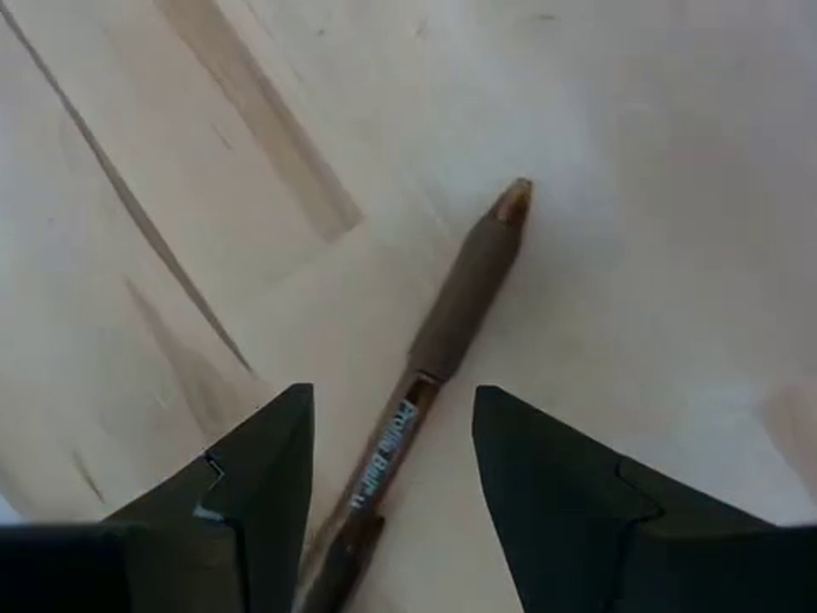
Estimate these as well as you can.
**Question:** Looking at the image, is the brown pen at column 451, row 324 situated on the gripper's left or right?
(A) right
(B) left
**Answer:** A

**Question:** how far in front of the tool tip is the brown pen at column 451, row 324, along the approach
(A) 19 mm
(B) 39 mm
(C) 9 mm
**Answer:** A

